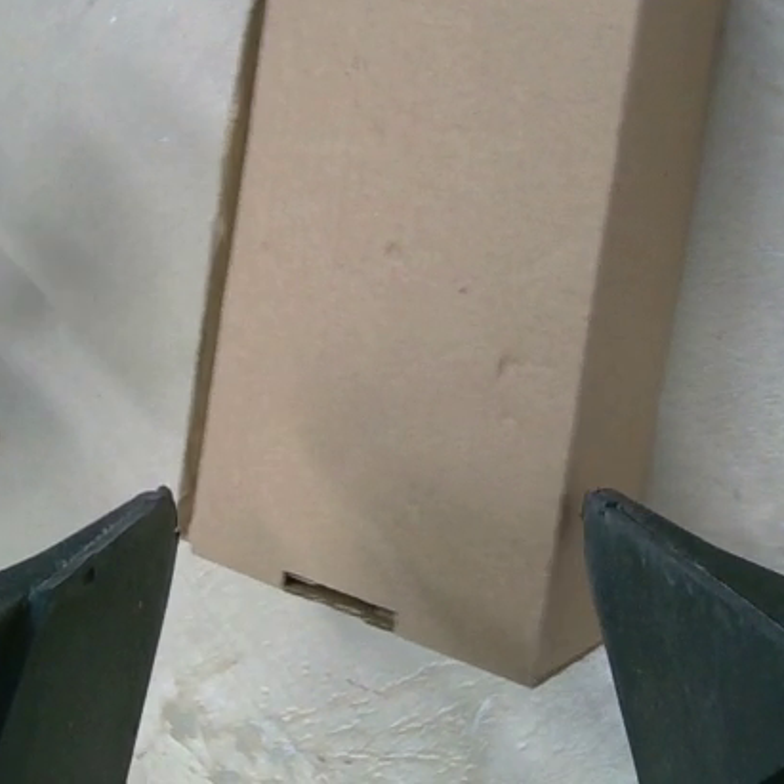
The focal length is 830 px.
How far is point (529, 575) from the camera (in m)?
0.154
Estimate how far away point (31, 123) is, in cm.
32.6
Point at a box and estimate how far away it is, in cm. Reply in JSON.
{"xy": [479, 73], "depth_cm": 16.4}
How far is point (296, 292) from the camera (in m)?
0.184
